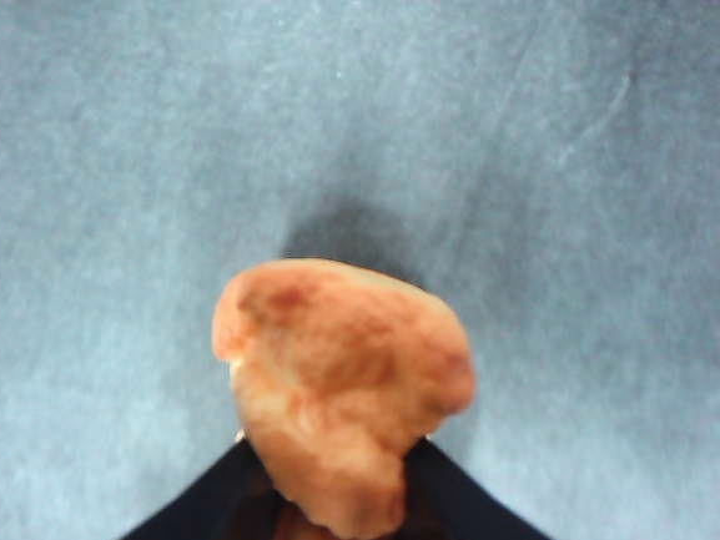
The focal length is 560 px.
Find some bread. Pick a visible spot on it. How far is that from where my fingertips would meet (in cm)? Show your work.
Where the fingertips would meet: pixel (335, 432), depth ≈ 12.3 cm
Bread: pixel (350, 358), depth ≈ 9.1 cm
Forward = object depth - fingertip depth = 9.1 - 12.3 = -3.2 cm
Right of the fingertips ≈ 0.2 cm
Down from the fingertips ≈ -2.0 cm
Total distance = √(forward² + right² + down²) = √((-3.2)² + 0.2² + (-2.0)²) = 3.8 cm
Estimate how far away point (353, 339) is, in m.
0.092
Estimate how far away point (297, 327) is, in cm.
9.4
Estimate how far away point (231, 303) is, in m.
0.098
